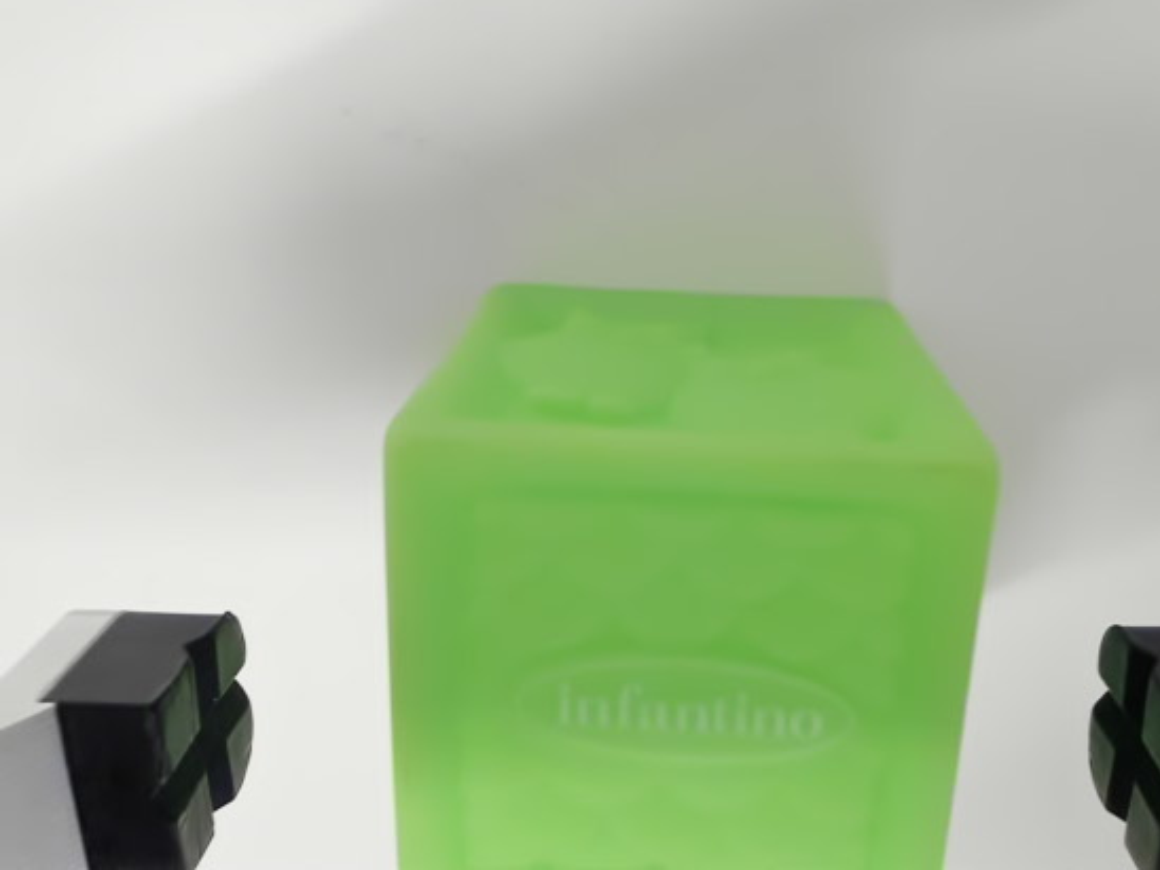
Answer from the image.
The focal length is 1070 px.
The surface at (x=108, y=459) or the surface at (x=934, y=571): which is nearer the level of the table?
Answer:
the surface at (x=108, y=459)
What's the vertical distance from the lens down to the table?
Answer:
13.7 cm
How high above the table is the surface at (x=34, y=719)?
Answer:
6.4 cm
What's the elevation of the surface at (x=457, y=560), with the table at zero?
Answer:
5.2 cm
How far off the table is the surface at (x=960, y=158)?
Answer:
0.0 cm
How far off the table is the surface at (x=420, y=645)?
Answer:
5.2 cm
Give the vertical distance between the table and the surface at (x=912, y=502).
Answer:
5.1 cm
